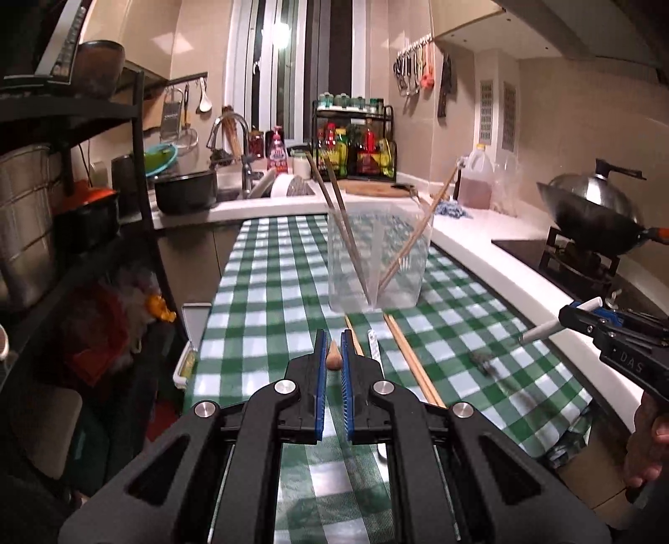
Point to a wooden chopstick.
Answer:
[333, 357]

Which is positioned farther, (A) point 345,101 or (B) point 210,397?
(A) point 345,101

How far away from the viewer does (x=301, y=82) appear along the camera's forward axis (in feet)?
3.699

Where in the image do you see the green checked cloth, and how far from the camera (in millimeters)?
[268, 334], 332 millimeters

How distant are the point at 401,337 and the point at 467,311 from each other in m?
0.142

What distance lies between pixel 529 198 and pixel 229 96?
1545 millimetres

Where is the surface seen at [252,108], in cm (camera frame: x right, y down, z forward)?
(-46.6, -91.5, 117.4)

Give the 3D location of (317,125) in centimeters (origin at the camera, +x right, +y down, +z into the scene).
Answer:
(-9.0, -71.2, 110.6)

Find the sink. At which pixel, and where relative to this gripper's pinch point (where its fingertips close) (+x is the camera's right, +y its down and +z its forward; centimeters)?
[233, 184], offset (-50.4, -46.9, 101.8)

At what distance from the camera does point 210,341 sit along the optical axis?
12.19 inches

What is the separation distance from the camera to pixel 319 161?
3.716 ft

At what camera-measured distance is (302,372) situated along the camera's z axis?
90 millimetres

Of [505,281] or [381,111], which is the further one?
[381,111]

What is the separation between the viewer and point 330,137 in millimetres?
1097

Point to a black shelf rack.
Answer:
[145, 167]

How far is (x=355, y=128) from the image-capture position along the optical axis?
46.24 inches

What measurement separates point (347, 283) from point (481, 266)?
276 millimetres

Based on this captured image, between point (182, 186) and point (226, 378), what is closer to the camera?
point (226, 378)

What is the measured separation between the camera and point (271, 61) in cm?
103.9

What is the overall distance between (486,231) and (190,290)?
980 millimetres

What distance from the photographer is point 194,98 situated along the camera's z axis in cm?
95.2
